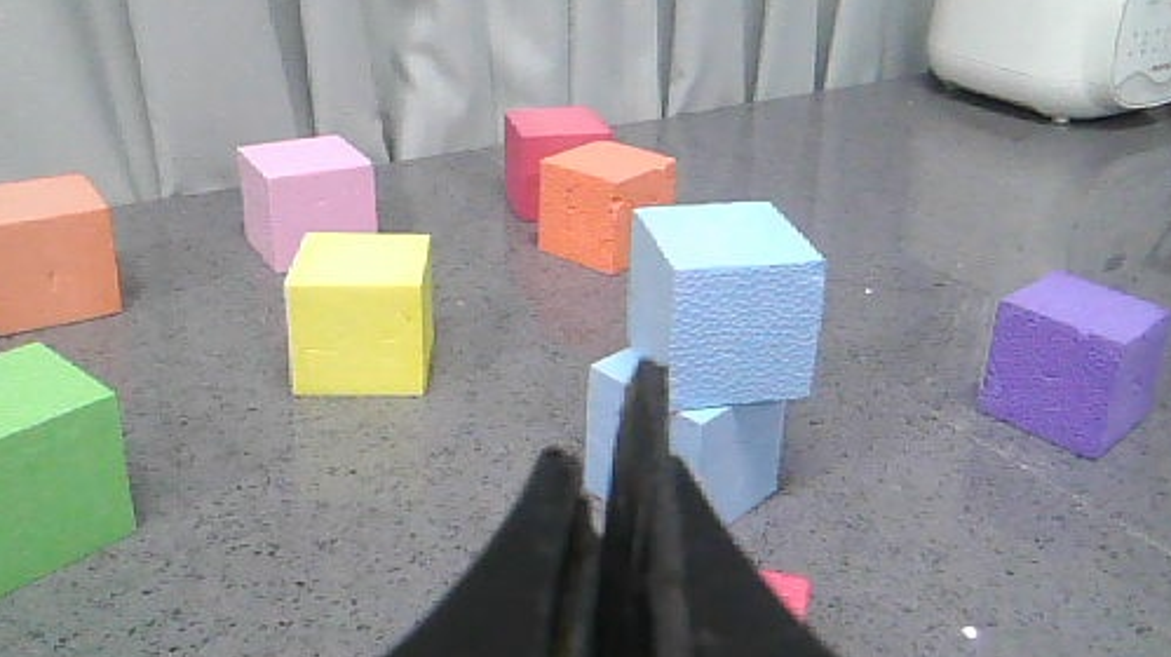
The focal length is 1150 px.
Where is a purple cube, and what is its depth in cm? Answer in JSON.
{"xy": [1075, 348], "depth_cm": 52.2}
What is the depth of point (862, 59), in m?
1.127
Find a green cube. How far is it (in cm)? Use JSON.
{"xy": [5, 444], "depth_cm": 39.9}
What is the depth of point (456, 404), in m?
0.547
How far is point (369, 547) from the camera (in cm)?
44.8
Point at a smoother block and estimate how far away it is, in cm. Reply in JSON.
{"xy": [355, 285], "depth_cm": 52.6}
